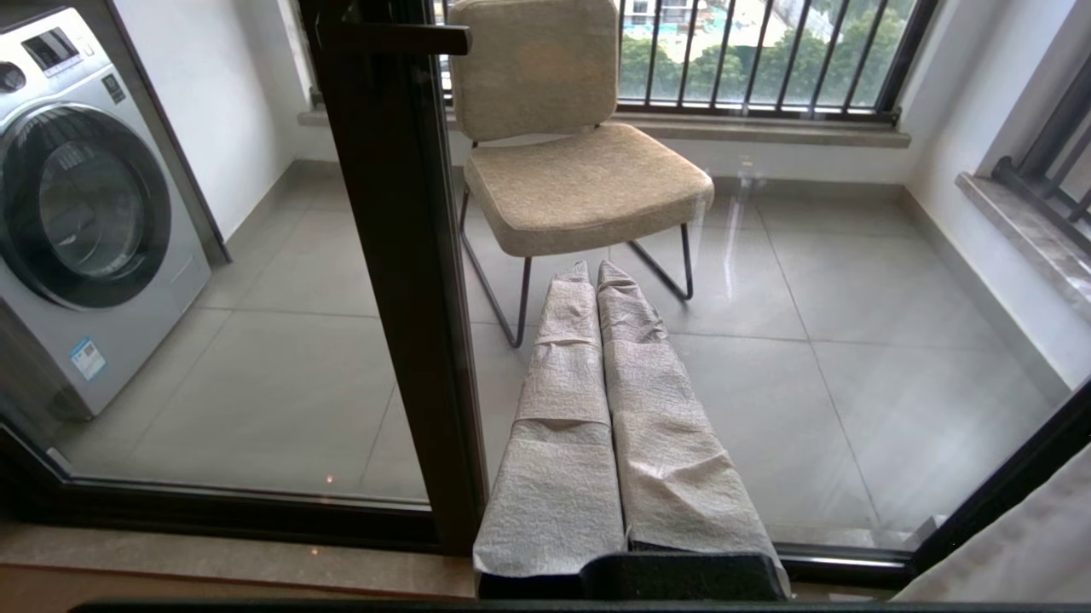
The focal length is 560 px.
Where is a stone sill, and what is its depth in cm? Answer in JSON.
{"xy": [1051, 252], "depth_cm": 142.7}
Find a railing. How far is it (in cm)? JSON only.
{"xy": [1051, 175], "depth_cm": 157.7}
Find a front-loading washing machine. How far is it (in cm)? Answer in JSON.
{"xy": [104, 269], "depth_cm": 128.3}
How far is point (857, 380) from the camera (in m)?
1.46
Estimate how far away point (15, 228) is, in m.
1.08
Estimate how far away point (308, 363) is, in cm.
149.1
